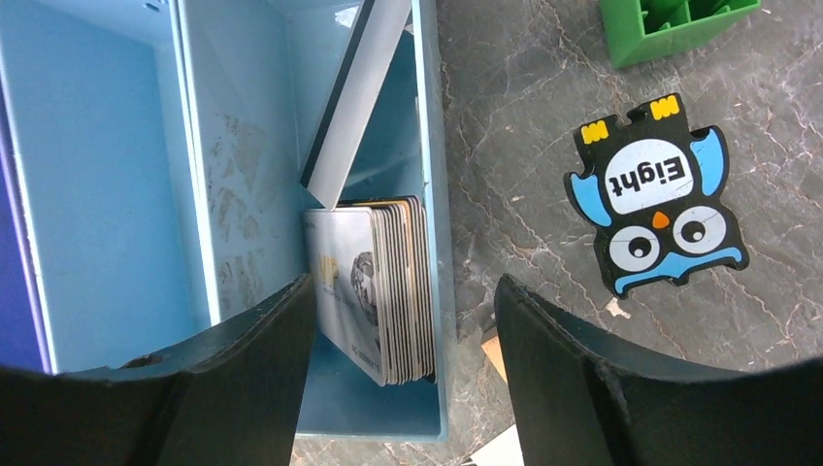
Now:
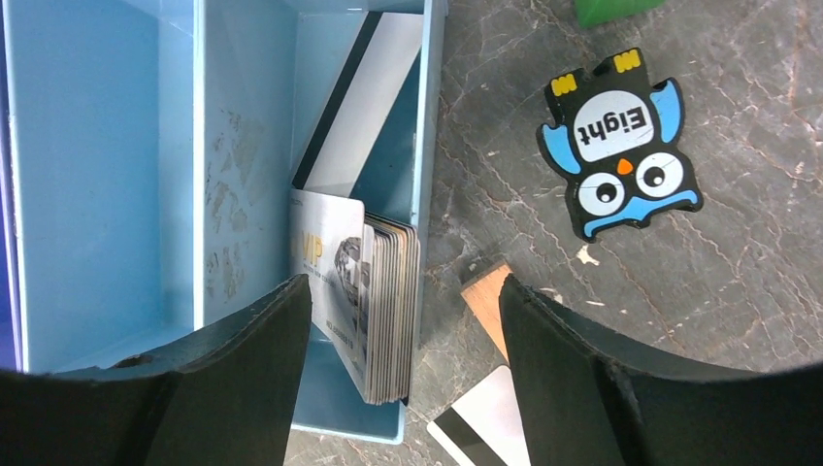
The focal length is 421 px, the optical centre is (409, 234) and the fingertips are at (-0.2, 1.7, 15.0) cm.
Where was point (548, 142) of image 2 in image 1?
[577, 191]
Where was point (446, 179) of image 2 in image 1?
[468, 223]
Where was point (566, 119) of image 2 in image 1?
[596, 169]
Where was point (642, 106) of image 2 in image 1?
[681, 156]
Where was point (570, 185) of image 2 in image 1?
[599, 236]
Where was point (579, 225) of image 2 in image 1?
[610, 281]
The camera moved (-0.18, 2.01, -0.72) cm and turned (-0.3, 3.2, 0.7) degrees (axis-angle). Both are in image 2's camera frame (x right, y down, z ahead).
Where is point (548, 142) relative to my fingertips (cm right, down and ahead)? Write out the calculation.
Match in image 1: (577, 191)
Lens distortion: small
Without the rotation = (577, 191) rotated by (0.3, -3.2, -0.7) degrees = (550, 188)
Parallax in y = 188 - 142 = 46 px
Pixels from centre = 188 - 234 = -46 px
Depth = (focal length × move down - pixels from centre × move ahead) / parallax = (421 × 2.01 - (-46) × (-0.72)) / 46 = (846.21 - 33.12) / 46 = 813.09 / 46 = 17.7 cm
Right of the camera = (x - centre x) × depth / focal length = (548 - 409) × 17.7 / 421 = 5.8 cm
Down from the camera = (y - centre y) × depth / focal length = (142 - 234) × 17.7 / 421 = -3.9 cm
From the fingertips = (right, down, depth) - fingertips = (5.8, -3.9, 17.7) - (-0.2, 1.7, 15.0) = (6.0, -5.6, 2.7) cm
Between the fingers? no
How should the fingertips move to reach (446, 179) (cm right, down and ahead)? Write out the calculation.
Match in image 1: (468, 223)
Lens distortion: small
Without the rotation = (468, 223) rotated by (0.3, -3.2, -0.7) degrees = (444, 220)
Parallax in y = 220 - 179 = 41 px
Pixels from centre = 220 - 234 = -14 px
Depth = (focal length × move down - pixels from centre × move ahead) / parallax = (421 × 2.01 - (-14) × (-0.72)) / 41 = (846.21 - 10.08) / 41 = 836.13 / 41 = 20.4 cm
Right of the camera = (x - centre x) × depth / focal length = (446 - 409) × 20.4 / 421 = 1.8 cm
Down from the camera = (y - centre y) × depth / focal length = (179 - 234) × 20.4 / 421 = -2.7 cm
From the fingertips = (right, down, depth) - fingertips = (1.8, -2.7, 20.4) - (-0.2, 1.7, 15.0) = (2.0, -4.4, 5.4) cm
Between the fingers? no
